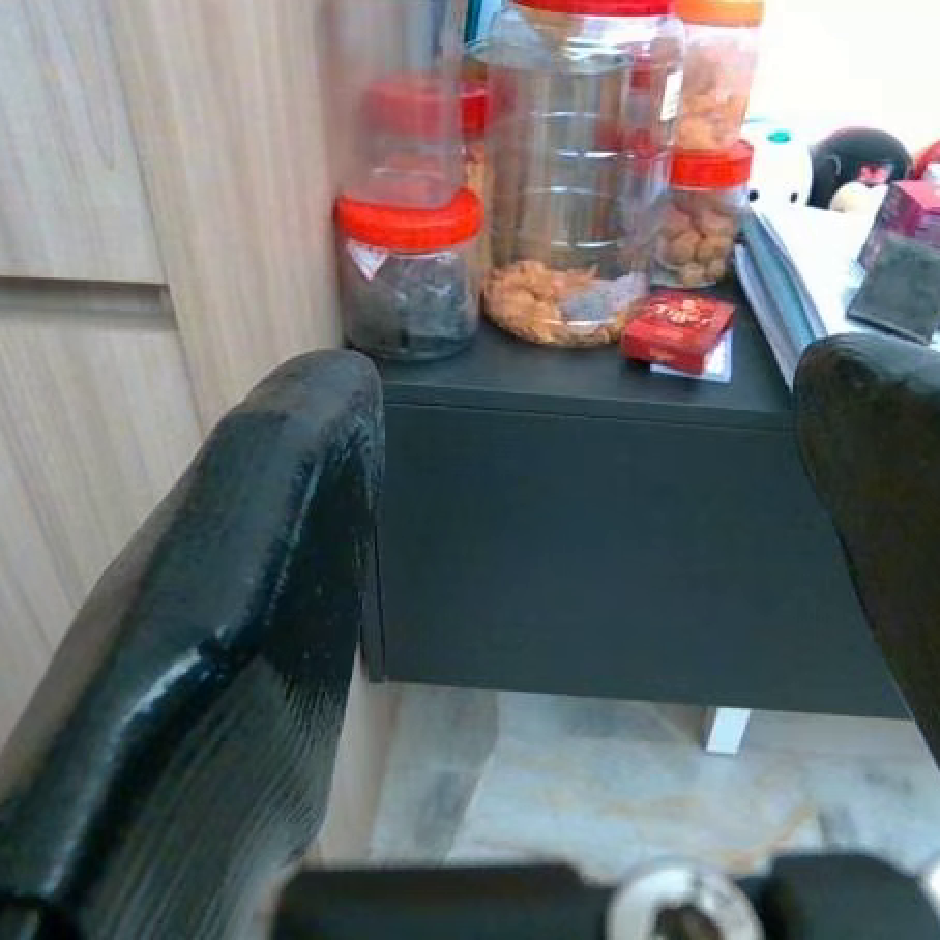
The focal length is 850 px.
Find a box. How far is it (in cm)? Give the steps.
Location: (676, 328)
Opposite edges: (633, 318), (718, 340)
Size in pixels = √((718 − 633)² + (340 − 318)²) = 88 px
Real size ≈ 6.3 cm
Depth = focal length × real size ÷ size in pixels = 850 × 6.3 ÷ 88 = 60.9 cm
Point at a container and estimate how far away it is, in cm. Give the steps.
Location: (408, 261)
Opposite edges: (408, 210), (414, 359)
Size in pixels = √((414 − 408)² + (359 − 210)²) = 149 px
Real size ≈ 10.5 cm
Depth = focal length × real size ÷ size in pixels = 850 × 10.5 ÷ 149 = 59.9 cm
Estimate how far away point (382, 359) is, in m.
0.60
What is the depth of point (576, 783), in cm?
91.4
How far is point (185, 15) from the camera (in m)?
0.31
